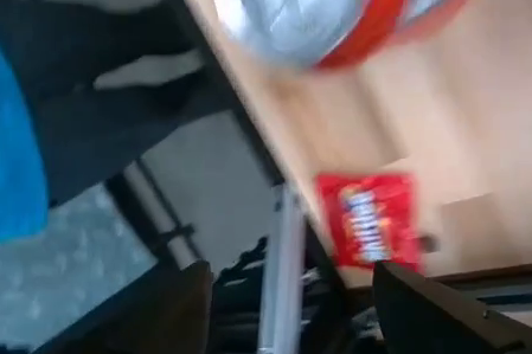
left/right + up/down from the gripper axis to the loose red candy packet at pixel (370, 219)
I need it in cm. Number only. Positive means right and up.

6.8, -4.8

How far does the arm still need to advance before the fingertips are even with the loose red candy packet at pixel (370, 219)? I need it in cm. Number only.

16.2

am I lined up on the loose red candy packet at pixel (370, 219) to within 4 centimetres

no

